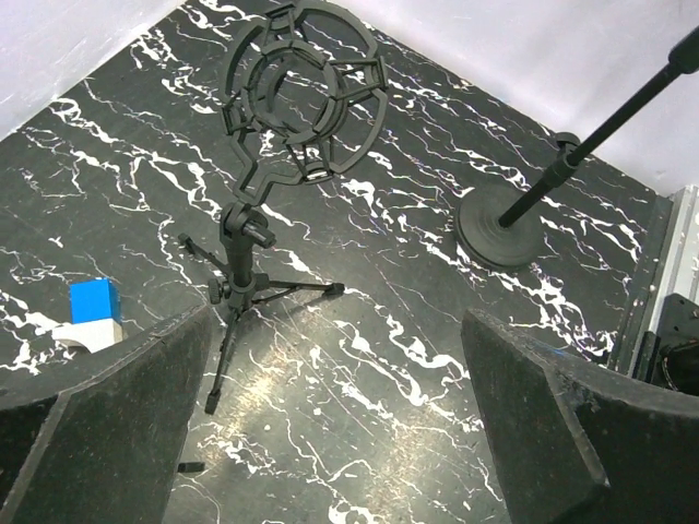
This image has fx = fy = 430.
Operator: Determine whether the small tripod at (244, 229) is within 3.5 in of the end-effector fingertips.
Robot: No
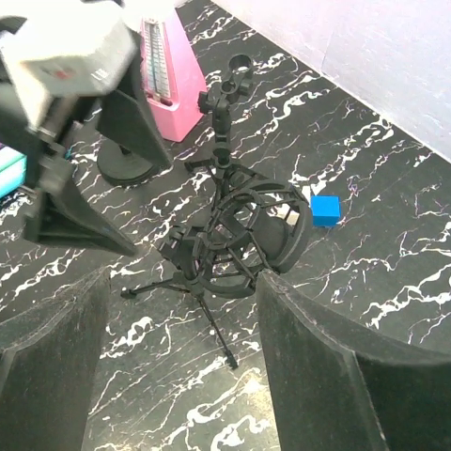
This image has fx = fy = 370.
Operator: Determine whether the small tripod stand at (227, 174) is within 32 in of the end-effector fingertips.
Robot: Yes
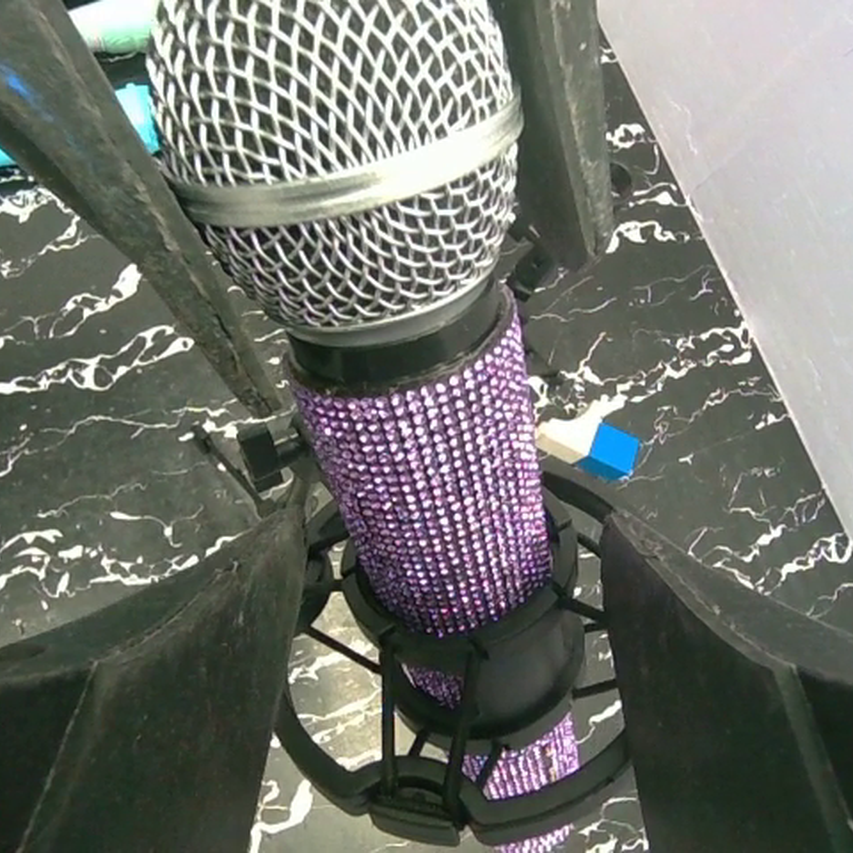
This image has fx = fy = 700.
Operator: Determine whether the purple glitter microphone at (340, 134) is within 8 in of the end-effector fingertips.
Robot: Yes
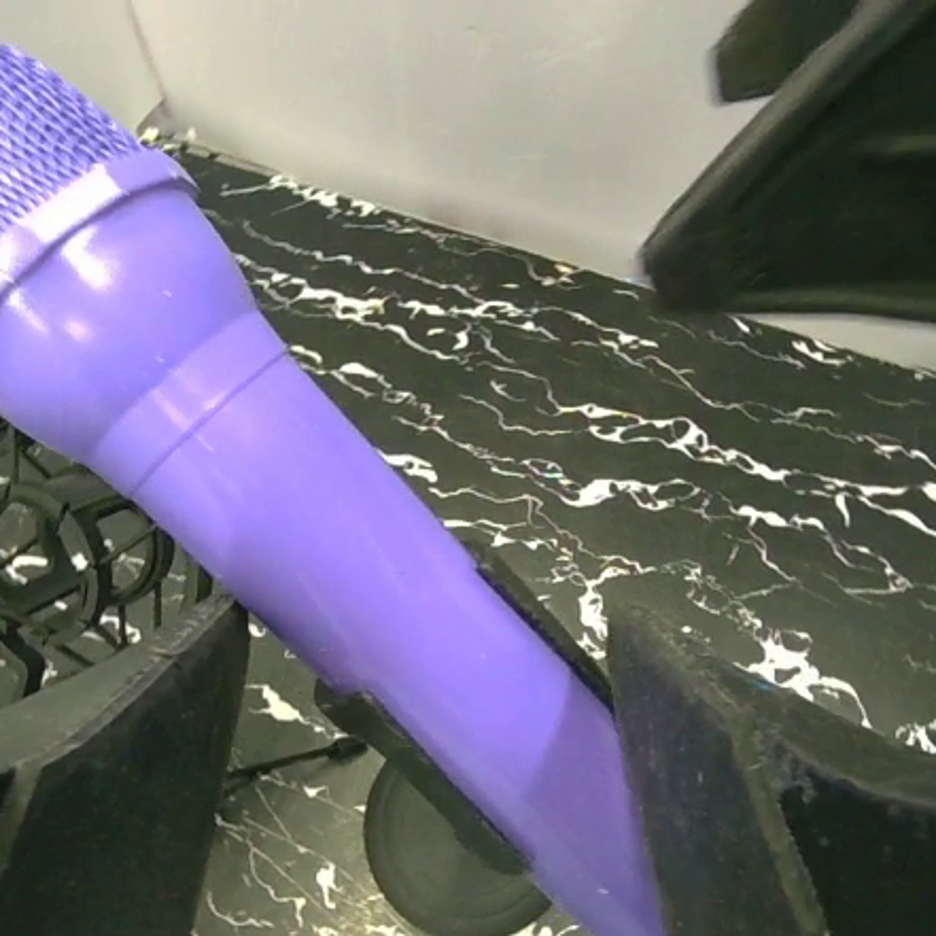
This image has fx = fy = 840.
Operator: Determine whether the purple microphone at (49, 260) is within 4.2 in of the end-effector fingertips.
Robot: Yes
